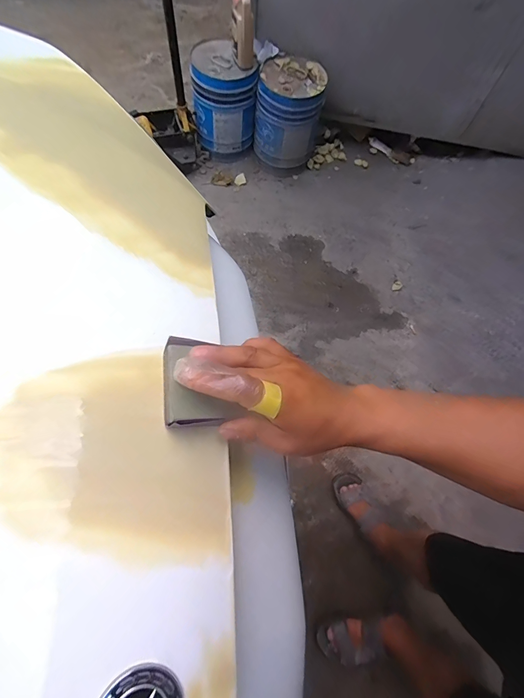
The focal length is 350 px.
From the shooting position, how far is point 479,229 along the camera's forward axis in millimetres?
1442

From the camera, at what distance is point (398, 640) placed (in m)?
0.851

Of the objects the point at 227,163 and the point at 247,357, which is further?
the point at 227,163

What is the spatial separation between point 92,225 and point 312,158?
58.83 inches

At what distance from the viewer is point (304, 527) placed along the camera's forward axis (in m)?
1.018

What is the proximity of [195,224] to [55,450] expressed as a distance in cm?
28.6

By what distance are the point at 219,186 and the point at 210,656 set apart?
1.544 metres

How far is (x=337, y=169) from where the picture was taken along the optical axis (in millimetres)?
1602

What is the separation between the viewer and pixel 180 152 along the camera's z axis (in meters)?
1.423

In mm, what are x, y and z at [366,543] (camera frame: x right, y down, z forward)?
(307, 571, 1019)

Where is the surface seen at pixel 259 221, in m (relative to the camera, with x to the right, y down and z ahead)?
(-0.009, -0.535, 1.451)

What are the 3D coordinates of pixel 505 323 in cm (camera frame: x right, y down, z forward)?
(90.2, -9.3, 128.5)

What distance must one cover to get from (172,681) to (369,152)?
193.2cm

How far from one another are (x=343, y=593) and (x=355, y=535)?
151mm

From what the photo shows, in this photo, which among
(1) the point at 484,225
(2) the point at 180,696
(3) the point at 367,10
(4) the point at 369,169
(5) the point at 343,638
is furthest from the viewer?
(4) the point at 369,169

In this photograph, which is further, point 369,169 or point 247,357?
point 369,169

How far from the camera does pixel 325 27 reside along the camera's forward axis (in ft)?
4.139

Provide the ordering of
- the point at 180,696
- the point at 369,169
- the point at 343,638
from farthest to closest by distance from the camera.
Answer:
the point at 369,169
the point at 343,638
the point at 180,696

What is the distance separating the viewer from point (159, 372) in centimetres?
30.4

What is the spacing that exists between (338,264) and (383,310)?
10.05 inches

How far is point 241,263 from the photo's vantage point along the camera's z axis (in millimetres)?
1349

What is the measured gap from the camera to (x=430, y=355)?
127.6 cm

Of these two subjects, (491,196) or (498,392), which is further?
(491,196)
